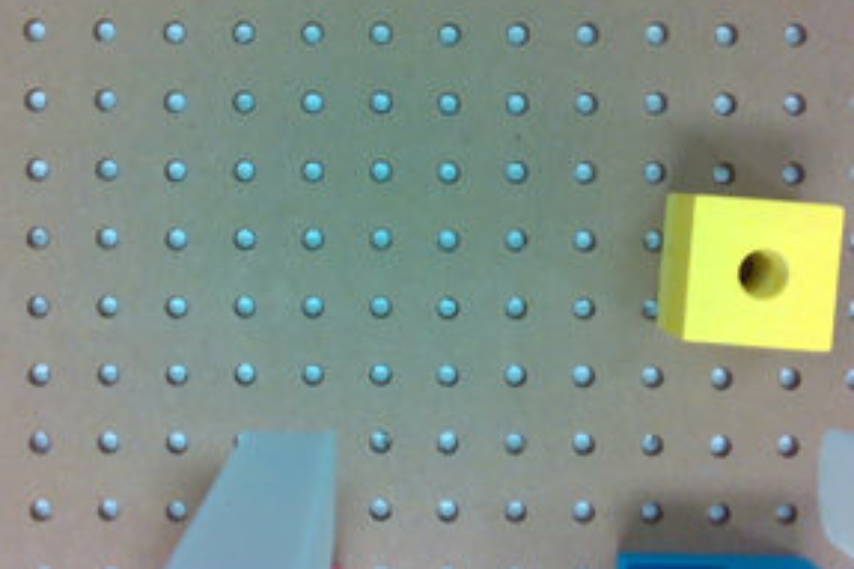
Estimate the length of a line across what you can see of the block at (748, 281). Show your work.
Actual size ≈ 4.8 cm
Edge pixels: (744, 343), (755, 200)
Size in the image = √((755 - 744)² + (343 - 200)²) = 143 px
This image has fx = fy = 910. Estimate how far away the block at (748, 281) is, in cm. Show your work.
Distance from the camera = focal length × actual size / size in the image = 910 × 4.8 / 143 = 30.5 cm
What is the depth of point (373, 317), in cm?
34.0
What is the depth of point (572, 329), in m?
0.34
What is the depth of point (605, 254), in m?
0.34
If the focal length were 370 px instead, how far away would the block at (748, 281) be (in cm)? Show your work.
Distance from the camera = focal length × actual size / size in the image = 370 × 4.8 / 143 = 12.4 cm
